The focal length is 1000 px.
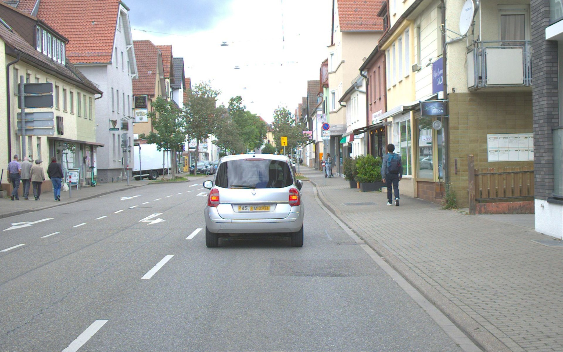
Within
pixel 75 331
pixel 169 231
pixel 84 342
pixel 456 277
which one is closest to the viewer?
pixel 84 342

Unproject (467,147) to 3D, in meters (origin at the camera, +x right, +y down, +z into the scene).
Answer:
(4.82, -0.64, 25.82)

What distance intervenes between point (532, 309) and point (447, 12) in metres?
18.7

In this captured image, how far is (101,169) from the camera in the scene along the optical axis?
58758 mm

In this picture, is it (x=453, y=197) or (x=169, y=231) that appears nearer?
(x=169, y=231)

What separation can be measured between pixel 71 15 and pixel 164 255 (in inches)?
2238

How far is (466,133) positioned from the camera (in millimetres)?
25849

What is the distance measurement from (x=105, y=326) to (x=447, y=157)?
65.5ft

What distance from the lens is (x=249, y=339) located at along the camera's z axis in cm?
874

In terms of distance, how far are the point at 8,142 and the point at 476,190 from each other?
856 inches

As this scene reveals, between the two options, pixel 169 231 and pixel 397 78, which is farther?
pixel 397 78

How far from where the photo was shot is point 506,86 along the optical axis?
81.0 ft

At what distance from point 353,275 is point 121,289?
3.23m

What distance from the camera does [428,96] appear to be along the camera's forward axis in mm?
31241

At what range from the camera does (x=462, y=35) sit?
2573 centimetres

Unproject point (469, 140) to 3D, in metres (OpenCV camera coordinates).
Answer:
(4.89, -0.81, 25.83)

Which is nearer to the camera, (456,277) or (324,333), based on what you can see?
(324,333)

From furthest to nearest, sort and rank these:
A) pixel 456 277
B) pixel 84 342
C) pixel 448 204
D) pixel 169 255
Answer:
pixel 448 204 → pixel 169 255 → pixel 456 277 → pixel 84 342

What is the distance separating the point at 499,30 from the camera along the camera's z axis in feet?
84.8

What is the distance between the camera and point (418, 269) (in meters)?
13.8

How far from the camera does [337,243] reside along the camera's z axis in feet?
60.7

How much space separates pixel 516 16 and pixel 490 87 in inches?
105

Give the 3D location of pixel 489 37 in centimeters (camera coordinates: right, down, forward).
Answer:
(523, -335, 2504)
